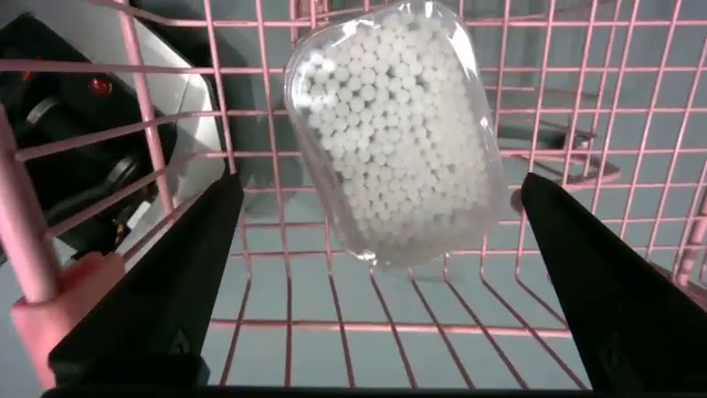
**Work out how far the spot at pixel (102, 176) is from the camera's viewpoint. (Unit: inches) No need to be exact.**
25 inches

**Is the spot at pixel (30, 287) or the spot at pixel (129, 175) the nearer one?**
The spot at pixel (30, 287)

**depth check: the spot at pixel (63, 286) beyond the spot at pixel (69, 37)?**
No

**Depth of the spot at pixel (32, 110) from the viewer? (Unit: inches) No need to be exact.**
23 inches

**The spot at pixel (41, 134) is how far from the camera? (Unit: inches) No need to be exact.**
23 inches

